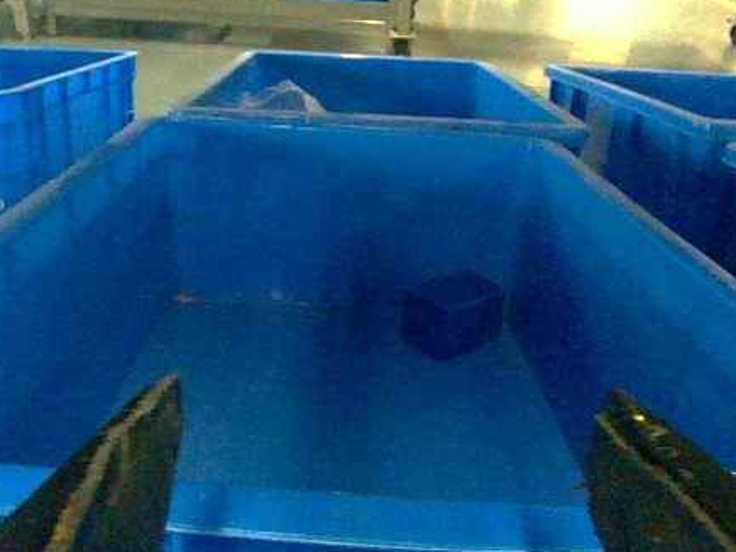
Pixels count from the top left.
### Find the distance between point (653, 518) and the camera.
84 mm

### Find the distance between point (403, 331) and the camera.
539 mm

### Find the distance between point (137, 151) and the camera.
468 mm

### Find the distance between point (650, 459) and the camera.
86 mm

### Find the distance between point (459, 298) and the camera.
517 mm

